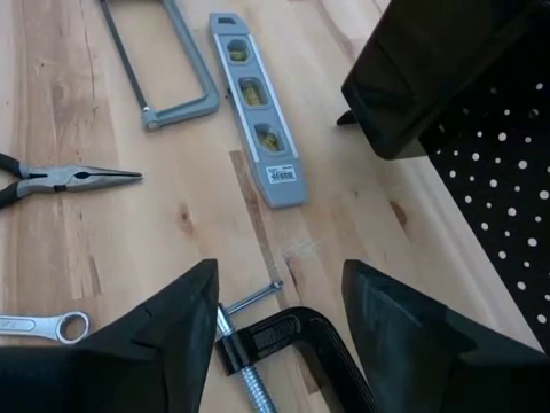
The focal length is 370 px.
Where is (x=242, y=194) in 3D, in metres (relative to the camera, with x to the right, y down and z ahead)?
(-0.027, -0.010, 0.303)

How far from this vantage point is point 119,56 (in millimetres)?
334

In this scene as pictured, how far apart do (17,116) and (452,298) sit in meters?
0.38

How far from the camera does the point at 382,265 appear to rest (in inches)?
12.16

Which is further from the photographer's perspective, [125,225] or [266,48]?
[266,48]

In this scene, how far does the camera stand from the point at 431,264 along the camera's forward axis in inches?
12.74

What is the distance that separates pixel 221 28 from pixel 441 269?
12.10 inches

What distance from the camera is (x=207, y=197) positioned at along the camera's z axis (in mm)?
292

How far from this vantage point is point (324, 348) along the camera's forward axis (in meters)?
0.25

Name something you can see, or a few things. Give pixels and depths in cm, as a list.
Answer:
- black C-clamp (274, 343): 24.2 cm

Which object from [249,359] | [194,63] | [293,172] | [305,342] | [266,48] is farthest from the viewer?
[266,48]

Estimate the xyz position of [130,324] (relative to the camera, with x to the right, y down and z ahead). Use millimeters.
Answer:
(-25, 21, 63)

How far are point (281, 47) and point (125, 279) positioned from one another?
29.2 centimetres

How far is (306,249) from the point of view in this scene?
29.5cm

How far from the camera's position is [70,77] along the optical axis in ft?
1.01

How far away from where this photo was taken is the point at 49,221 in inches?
9.73

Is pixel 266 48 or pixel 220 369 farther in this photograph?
pixel 266 48

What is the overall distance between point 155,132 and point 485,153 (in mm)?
265
